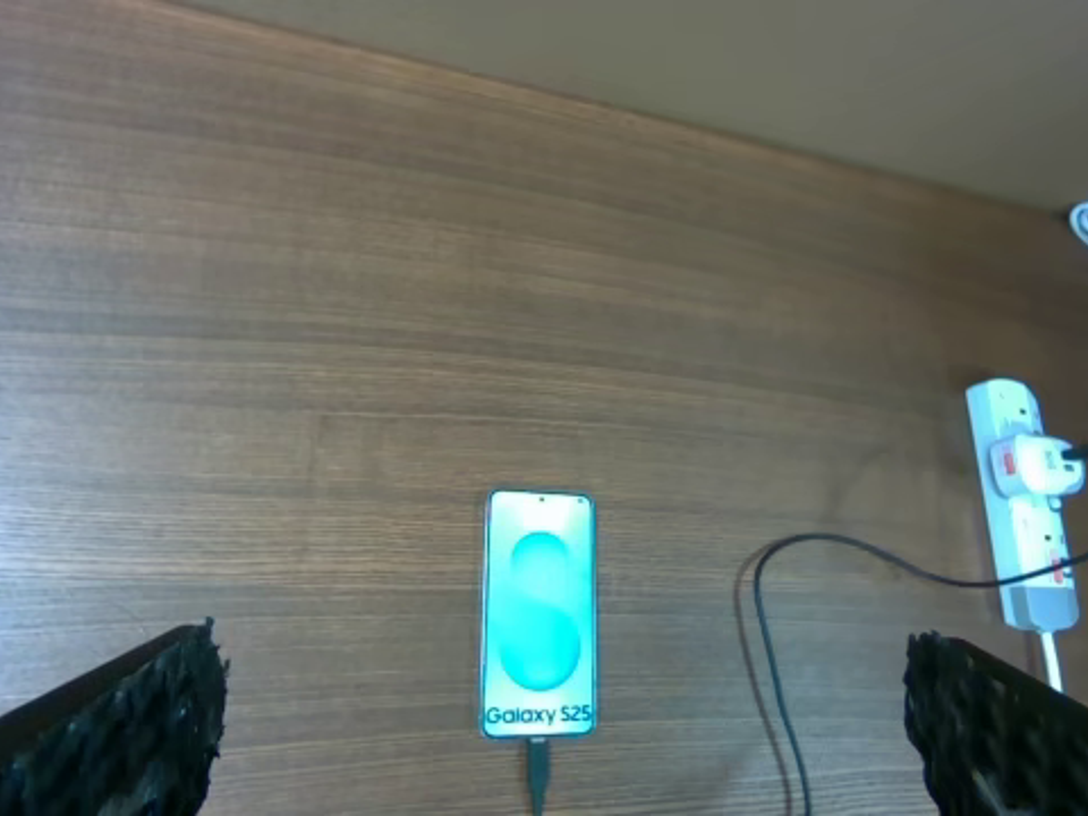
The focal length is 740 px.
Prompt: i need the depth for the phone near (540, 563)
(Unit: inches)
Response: 18.1 in

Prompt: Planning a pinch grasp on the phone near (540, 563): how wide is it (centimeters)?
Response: 7.1 cm

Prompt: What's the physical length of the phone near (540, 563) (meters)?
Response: 0.144 m

